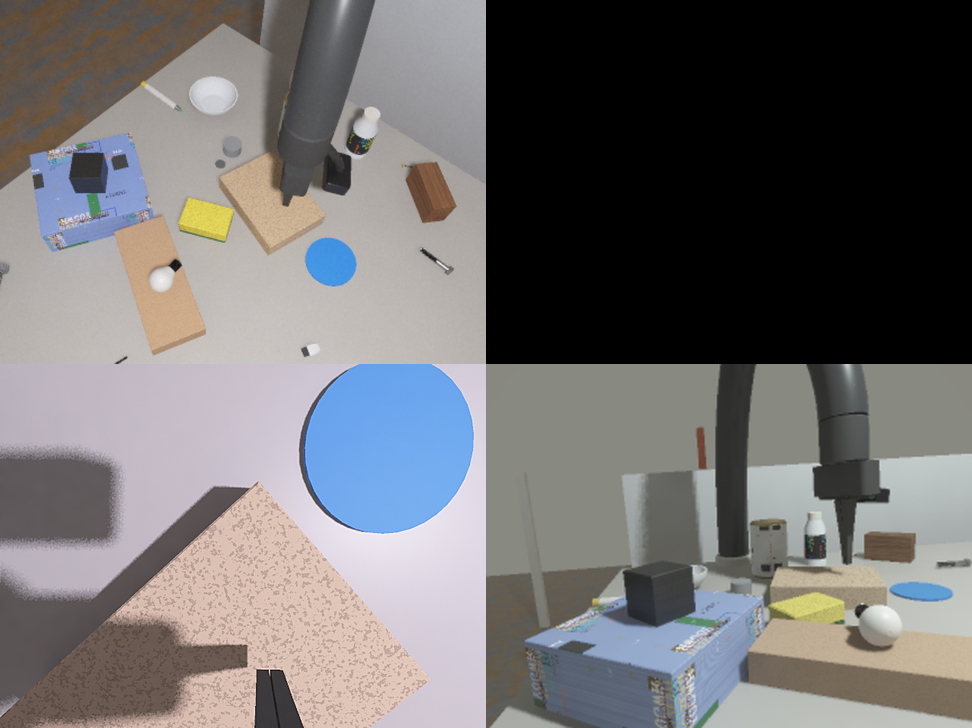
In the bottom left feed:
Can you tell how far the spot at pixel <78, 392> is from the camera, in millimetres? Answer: Its depth is about 129 mm.
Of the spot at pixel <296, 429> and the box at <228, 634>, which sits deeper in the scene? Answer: That would be the spot at pixel <296, 429>.
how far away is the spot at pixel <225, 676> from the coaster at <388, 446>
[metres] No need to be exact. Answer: Roughly 0.14 m in a straight line.
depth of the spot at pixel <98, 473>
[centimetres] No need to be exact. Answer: Maybe 14 cm.
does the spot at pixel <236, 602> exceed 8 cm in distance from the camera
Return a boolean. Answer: true
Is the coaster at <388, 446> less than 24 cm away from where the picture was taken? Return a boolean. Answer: true
